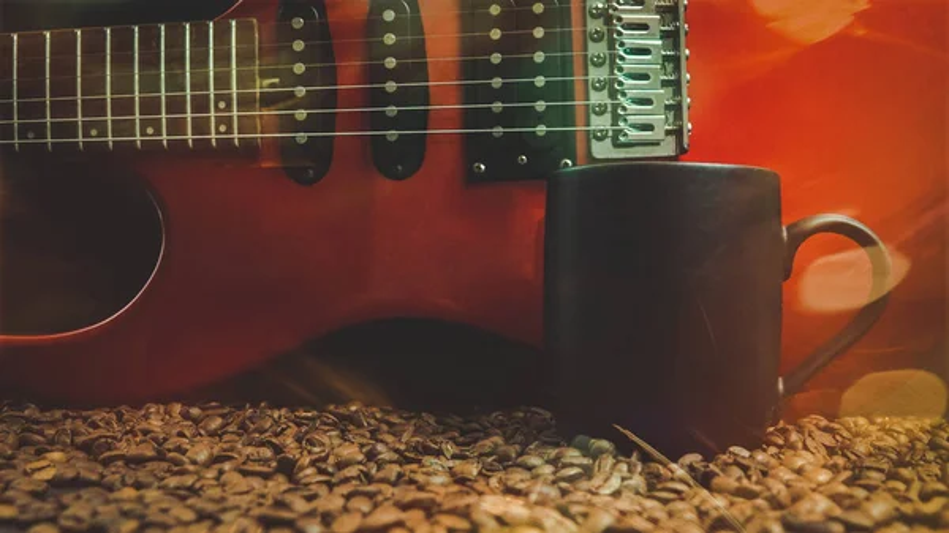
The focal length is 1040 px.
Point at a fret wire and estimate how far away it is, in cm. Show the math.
Location: (234, 79)
Edge pixels: (233, 19), (238, 146)
Size in the image = √((238 − 233)² + (146 − 19)²) = 127 px
Real size ≈ 5.4 cm
Distance from the camera = focal length × real size / size in the image = 1040 × 5.4 / 127 = 44.2 cm
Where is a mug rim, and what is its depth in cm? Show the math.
Location: (671, 165)
Edge pixels: (554, 173), (778, 174)
Size in the image = √((778 − 554)² + (174 − 173)²) = 224 px
Real size ≈ 7.7 cm
Distance from the camera = focal length × real size / size in the image = 1040 × 7.7 / 224 = 35.8 cm
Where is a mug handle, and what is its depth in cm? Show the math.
Location: (862, 313)
Edge pixels: (797, 391), (850, 219)
Size in the image = √((850 − 797)² + (391 − 219)²) = 180 px
Real size ≈ 6.5 cm
Distance from the camera = focal length × real size / size in the image = 1040 × 6.5 / 180 = 37.6 cm
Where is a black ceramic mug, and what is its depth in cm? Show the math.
Location: (677, 302)
Edge pixels: (544, 293), (880, 312)
Size in the image = √((880 − 544)² + (312 − 293)²) = 337 px
Real size ≈ 11.7 cm
Distance from the camera = focal length × real size / size in the image = 1040 × 11.7 / 337 = 36.1 cm
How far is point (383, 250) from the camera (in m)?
0.452
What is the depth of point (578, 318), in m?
0.371
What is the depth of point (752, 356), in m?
0.367
